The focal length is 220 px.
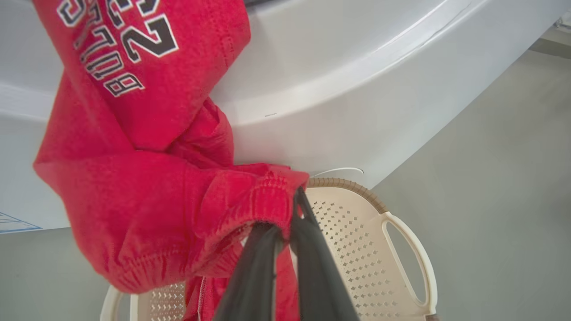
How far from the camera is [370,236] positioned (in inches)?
10.61

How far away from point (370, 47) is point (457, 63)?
8.1 centimetres

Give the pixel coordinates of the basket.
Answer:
(401, 249)

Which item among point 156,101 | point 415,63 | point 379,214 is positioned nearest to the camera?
point 156,101

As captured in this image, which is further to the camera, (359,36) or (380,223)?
(380,223)

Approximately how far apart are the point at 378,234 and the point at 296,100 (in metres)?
0.19

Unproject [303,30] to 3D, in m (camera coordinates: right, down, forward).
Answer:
(0.013, -0.086, 0.150)

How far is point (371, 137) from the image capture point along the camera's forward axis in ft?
0.81

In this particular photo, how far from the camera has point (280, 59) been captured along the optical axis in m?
0.16

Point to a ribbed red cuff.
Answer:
[249,201]

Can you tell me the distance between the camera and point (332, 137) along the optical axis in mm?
232

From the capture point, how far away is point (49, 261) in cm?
30.1

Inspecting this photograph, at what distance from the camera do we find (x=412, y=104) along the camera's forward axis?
0.21m

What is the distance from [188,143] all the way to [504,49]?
26.3 cm

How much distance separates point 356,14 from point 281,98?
0.264 feet

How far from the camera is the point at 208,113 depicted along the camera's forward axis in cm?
14.3

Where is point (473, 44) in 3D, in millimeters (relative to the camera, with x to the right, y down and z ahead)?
(147, -85, 162)

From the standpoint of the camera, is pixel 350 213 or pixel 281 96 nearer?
pixel 281 96

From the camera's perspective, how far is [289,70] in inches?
6.74
